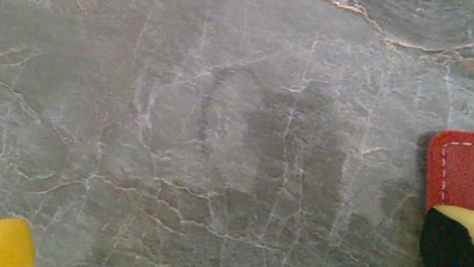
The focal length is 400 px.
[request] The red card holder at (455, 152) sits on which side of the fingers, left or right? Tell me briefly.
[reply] To line up with the red card holder at (455, 152), the gripper must shift right.
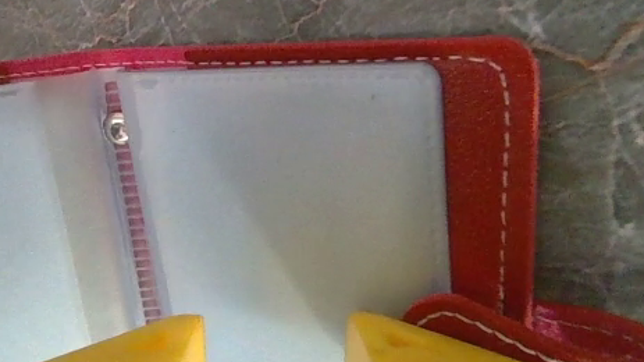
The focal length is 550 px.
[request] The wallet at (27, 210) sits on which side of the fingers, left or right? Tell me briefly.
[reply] To line up with the wallet at (27, 210), the gripper must shift left.
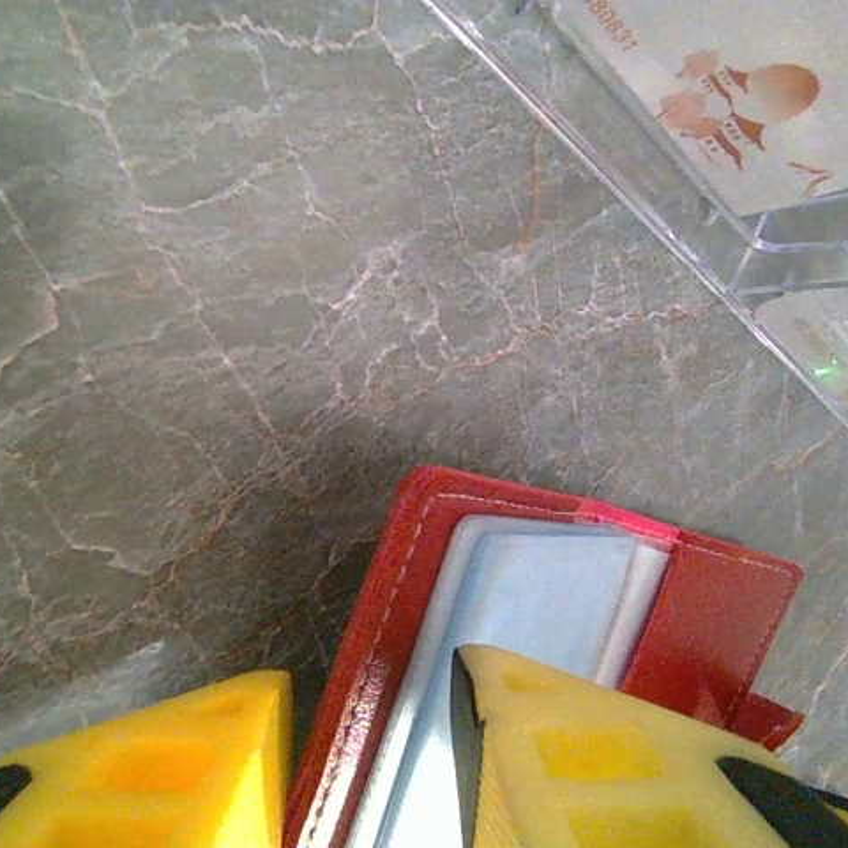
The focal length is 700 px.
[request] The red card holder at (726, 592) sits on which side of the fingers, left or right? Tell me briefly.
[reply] To line up with the red card holder at (726, 592), the gripper must shift right.
